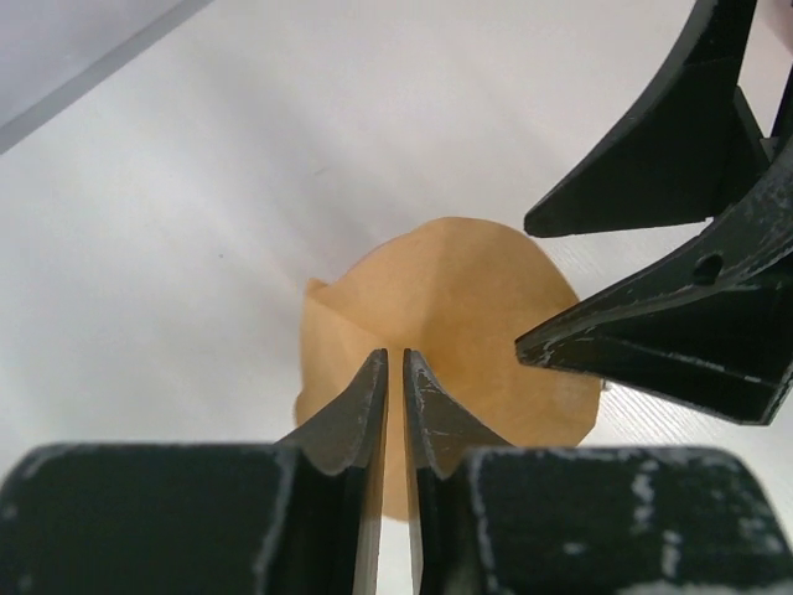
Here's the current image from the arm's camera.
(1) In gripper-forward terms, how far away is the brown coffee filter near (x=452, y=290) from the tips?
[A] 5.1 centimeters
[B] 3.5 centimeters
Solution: [B]
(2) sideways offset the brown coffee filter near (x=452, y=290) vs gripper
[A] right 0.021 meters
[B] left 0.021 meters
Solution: [A]
